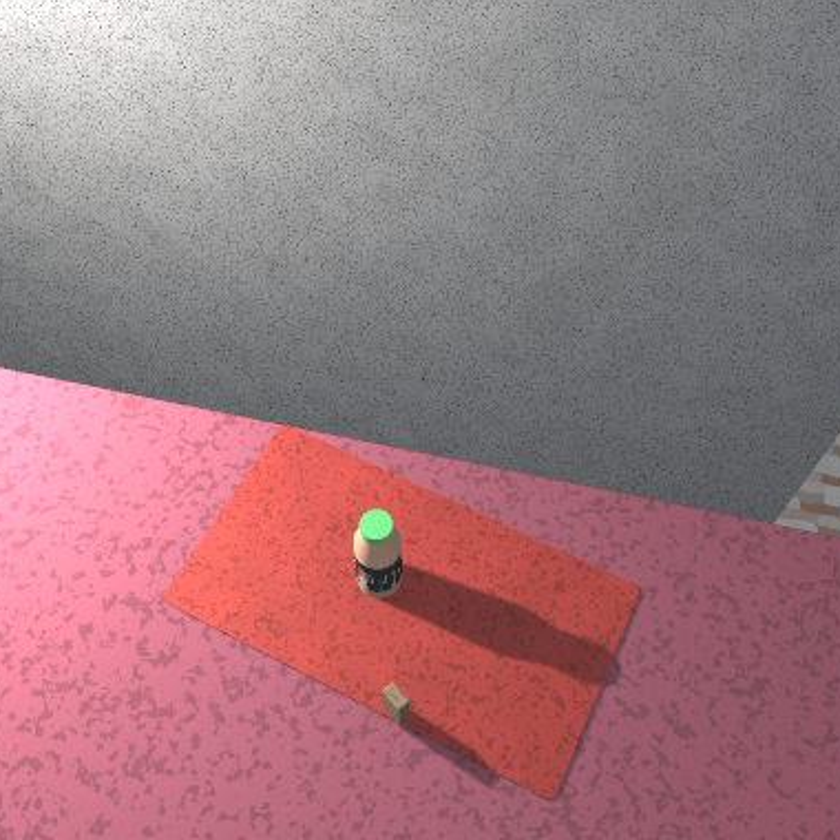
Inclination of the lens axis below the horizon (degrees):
58 deg
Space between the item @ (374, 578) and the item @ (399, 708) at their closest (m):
0.100m
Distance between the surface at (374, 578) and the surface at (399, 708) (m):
0.126m
